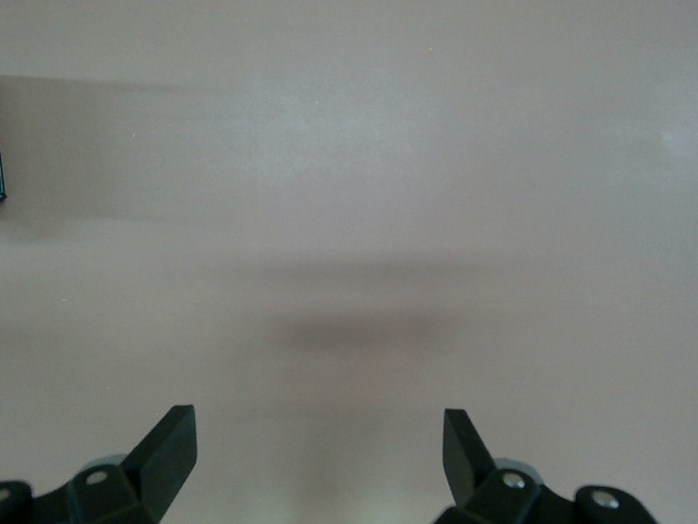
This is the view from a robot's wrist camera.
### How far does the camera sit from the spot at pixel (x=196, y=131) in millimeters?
545 mm

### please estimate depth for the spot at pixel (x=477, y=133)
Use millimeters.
555 mm

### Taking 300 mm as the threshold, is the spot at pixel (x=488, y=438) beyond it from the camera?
Yes

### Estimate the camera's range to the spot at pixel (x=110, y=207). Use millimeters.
559 mm

